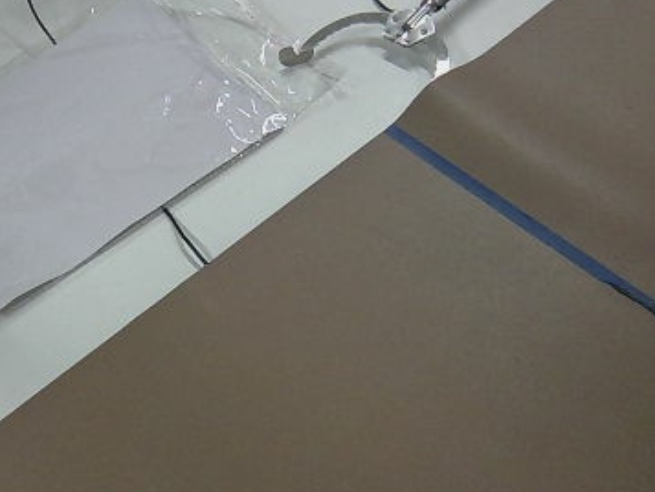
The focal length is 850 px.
Of the point at (x=586, y=379) and the point at (x=410, y=140), the lower depth value goes to the point at (x=586, y=379).
